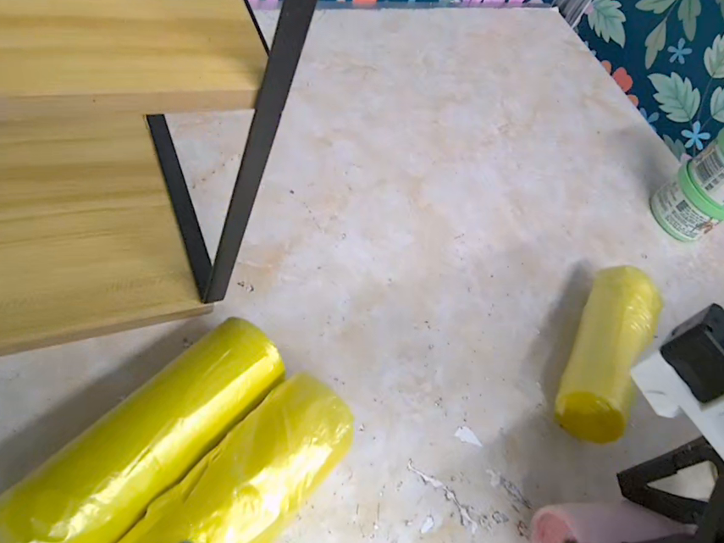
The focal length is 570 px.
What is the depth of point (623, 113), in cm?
70.9
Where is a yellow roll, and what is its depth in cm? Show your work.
Pixel: (78, 501)
Edge pixels: (105, 415), (172, 483)
Size in pixels = sqrt((172 - 105)^2 + (483 - 415)^2) = 95 px
Actual size: about 4.4 cm
Depth = focal length * actual size / size in pixels = 570 * 4.4 / 95 = 26.4 cm
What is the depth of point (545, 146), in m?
0.605
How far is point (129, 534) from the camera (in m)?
0.251
